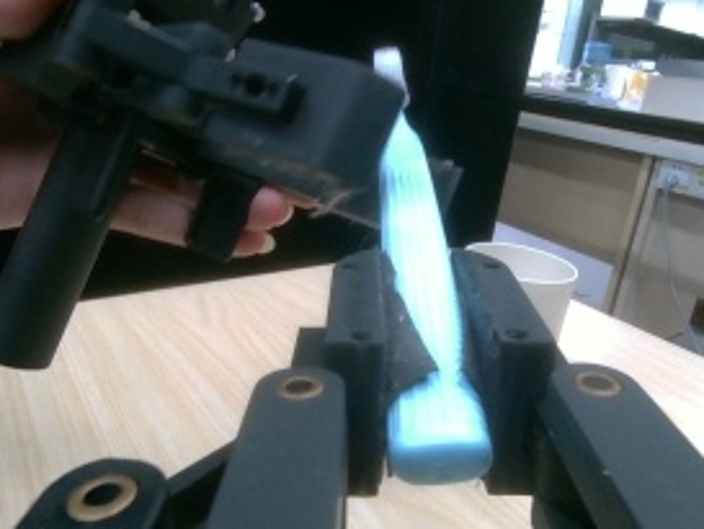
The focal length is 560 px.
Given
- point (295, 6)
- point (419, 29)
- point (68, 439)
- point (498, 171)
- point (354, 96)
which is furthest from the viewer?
point (498, 171)

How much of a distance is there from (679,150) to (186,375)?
4.603 feet

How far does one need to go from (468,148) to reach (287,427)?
1378 millimetres

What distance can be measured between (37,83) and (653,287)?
1810mm

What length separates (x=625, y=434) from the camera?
6.0 centimetres

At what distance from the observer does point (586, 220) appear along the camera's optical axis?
1.731 meters

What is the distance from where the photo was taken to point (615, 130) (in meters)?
1.454

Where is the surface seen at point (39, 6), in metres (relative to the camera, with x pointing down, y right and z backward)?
(-0.068, -0.083, -0.149)

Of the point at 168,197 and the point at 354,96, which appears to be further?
the point at 168,197

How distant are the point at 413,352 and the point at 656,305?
1853mm

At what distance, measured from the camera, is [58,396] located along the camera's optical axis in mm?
342

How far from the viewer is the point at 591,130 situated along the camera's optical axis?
1541 mm

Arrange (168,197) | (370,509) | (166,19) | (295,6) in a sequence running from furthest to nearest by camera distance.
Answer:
(295,6)
(370,509)
(168,197)
(166,19)

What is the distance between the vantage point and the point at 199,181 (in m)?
0.218

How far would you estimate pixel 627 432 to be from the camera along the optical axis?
0.198 ft

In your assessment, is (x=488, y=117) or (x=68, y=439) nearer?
(x=68, y=439)

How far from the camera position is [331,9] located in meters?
1.184

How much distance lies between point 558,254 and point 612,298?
8.95 inches

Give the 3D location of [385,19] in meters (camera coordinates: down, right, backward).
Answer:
(-0.552, 0.076, -1.254)

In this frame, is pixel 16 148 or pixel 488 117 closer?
pixel 16 148

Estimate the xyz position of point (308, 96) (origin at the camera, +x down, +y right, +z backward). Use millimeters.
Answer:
(-37, -10, -123)

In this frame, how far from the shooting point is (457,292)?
94 millimetres

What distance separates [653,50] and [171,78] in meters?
5.183
